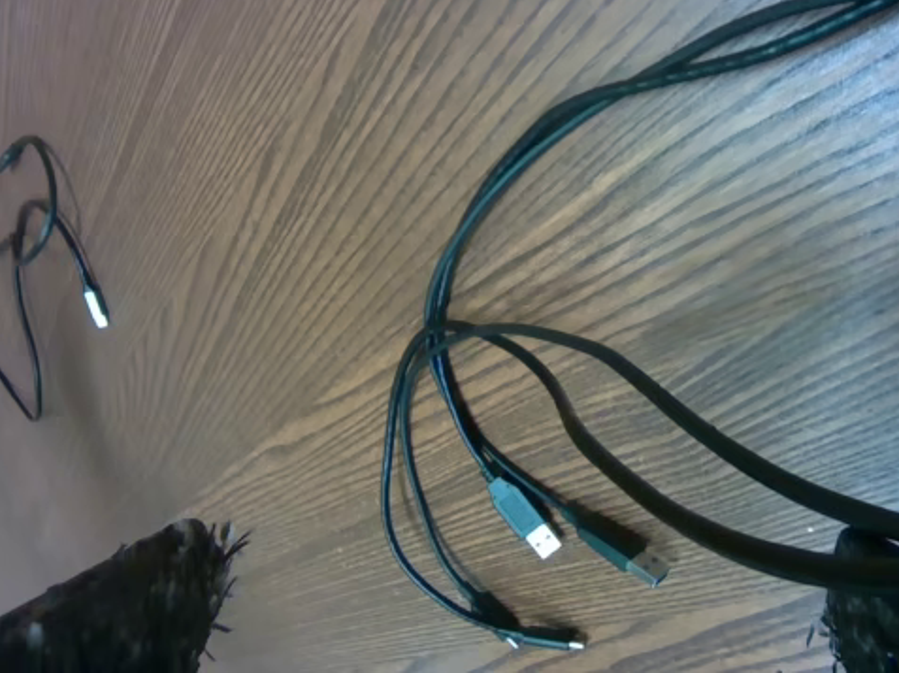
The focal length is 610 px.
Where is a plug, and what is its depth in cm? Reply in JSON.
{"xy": [511, 502], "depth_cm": 27.6}
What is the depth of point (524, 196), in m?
0.24
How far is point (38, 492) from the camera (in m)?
0.74
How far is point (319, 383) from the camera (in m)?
0.34
